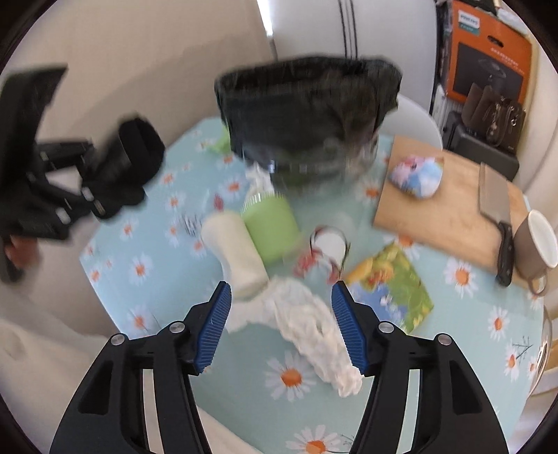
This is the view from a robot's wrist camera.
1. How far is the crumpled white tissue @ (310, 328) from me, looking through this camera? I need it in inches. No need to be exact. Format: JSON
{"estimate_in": 8}
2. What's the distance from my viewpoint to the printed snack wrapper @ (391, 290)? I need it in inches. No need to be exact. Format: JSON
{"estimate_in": 8}
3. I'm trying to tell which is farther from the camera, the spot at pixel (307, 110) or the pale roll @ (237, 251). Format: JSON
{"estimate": "pale roll @ (237, 251)"}
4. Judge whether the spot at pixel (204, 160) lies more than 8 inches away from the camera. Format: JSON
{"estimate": true}
